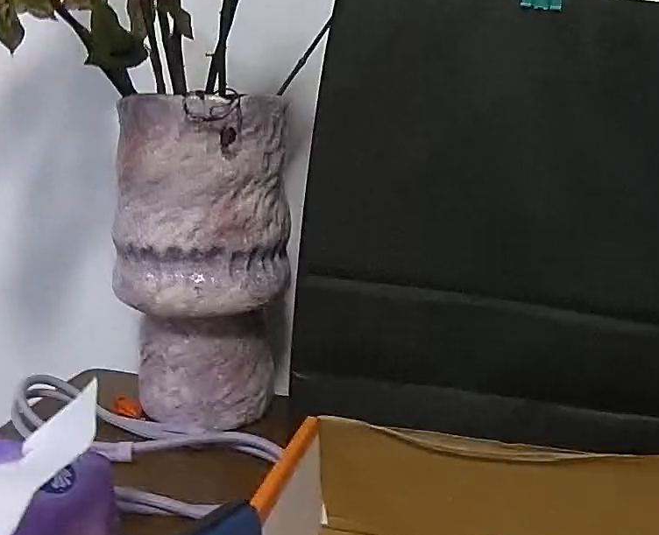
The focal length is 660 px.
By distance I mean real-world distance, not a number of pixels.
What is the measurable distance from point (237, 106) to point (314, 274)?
0.384ft

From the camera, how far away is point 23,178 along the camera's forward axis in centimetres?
59.4

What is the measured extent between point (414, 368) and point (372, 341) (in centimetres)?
3.2

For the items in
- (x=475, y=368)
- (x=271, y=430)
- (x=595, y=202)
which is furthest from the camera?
(x=271, y=430)

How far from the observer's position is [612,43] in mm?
347

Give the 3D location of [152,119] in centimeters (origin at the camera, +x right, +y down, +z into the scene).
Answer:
(-11.6, -9.5, 40.5)

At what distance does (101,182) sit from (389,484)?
0.391 meters

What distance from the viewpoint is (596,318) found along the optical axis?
368 millimetres

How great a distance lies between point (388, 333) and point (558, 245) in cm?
11.7

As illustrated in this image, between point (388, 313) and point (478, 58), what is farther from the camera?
point (388, 313)

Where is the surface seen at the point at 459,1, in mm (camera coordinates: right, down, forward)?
(72, -164, 372)

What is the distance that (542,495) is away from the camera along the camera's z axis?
30.7 cm

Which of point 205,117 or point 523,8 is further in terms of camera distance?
point 205,117

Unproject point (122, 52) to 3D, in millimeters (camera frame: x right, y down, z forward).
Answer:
(-143, -143, 409)

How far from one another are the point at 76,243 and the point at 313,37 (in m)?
0.286

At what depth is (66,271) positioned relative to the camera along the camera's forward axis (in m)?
0.598

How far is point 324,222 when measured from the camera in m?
0.402

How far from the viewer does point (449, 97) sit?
0.378 meters

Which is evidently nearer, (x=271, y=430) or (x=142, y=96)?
(x=142, y=96)

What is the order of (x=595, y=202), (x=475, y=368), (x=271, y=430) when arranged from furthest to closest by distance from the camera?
(x=271, y=430) > (x=475, y=368) > (x=595, y=202)

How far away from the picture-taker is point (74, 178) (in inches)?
22.72

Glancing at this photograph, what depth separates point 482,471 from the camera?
31.1 centimetres

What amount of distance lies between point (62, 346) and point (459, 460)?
0.452 metres
